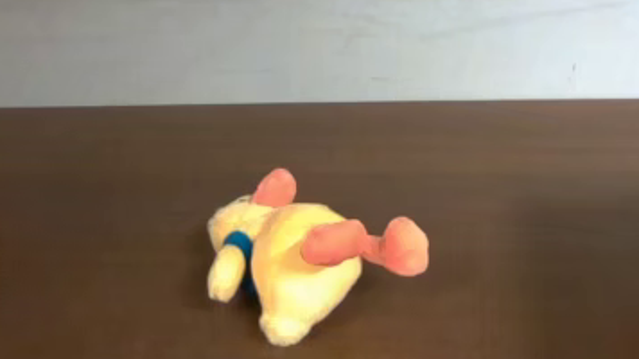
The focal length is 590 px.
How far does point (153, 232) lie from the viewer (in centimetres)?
44.1

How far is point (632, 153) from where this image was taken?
486mm

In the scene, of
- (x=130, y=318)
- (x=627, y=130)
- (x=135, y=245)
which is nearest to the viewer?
(x=130, y=318)

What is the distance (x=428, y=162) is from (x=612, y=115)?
20.0 cm

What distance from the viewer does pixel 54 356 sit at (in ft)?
1.105

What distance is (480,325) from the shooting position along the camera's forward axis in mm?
330

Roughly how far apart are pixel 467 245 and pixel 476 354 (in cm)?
9.9

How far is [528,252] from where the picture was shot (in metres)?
0.385

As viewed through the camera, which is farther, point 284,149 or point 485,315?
point 284,149

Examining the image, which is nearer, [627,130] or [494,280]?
[494,280]

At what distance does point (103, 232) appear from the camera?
446 mm

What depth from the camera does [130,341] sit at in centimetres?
34.3

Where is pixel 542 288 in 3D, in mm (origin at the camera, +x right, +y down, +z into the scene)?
(138, 67, 354)

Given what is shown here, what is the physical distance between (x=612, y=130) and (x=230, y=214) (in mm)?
367

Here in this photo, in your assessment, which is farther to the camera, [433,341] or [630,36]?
[630,36]

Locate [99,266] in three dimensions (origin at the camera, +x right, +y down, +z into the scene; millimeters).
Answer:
(-154, 61, 410)

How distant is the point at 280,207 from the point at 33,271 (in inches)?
7.62

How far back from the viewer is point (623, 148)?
0.496 metres

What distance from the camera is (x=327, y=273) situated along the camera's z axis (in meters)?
0.317

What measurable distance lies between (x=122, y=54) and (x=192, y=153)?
0.549ft

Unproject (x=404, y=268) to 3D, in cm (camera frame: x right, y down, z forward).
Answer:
(4.7, 4.9, 31.8)

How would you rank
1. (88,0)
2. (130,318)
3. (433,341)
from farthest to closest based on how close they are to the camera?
(88,0), (130,318), (433,341)

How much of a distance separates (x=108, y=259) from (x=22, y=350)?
89 mm
